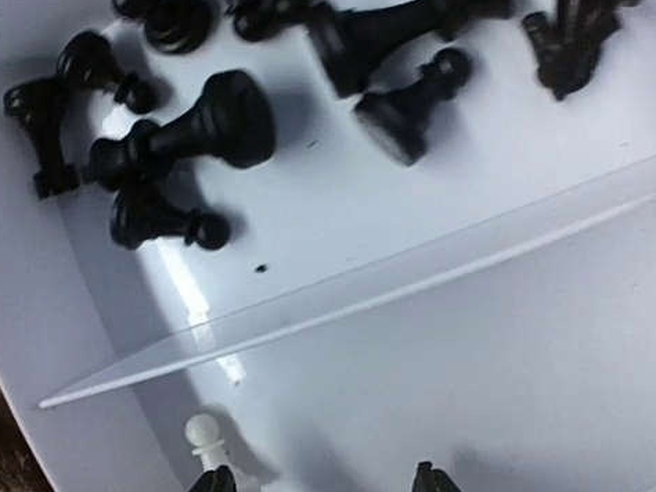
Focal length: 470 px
(1) Estimate, in the real 3D scene, the distance from the point at x=291, y=114 to the point at x=114, y=137. Answer in a sentence.
Solution: In the real scene, the point at x=291, y=114 and the point at x=114, y=137 are separated by 4.4cm, point to point.
(2) Quick one: depth of the point at x=378, y=180? Tell me briefly.
Solution: The camera depth at the point at x=378, y=180 is 9.2cm.
(3) What's the distance to the point at x=114, y=137 from the camera position? Answer in a sentence.
Solution: In camera coordinates, the point at x=114, y=137 has a depth of 10.2cm.
(4) What's the z-distance of the point at x=462, y=247 from the camera? Answer in a sentence.
Solution: From the viewpoint of this photo, the point at x=462, y=247 is 7.7cm away.
(5) Where along the depth axis is the point at x=526, y=106, counting from the camera? Answer in a sentence.
Solution: The distance from the camera to the point at x=526, y=106 is 8.4cm.
(6) Depth to the point at x=557, y=387, please. Answer in a sentence.
Solution: The image puts the point at x=557, y=387 at a depth of 9.1cm.
(7) What's the straight distance from the point at x=557, y=387 over to the point at x=462, y=247? Answer in a sentence.
Solution: The real-world distance between the point at x=557, y=387 and the point at x=462, y=247 is approximately 4.3cm.
(8) What depth would a depth sensor at the camera report for the point at x=569, y=270? Tell me briefly.
Solution: The point at x=569, y=270 sits 8.7cm from the camera.
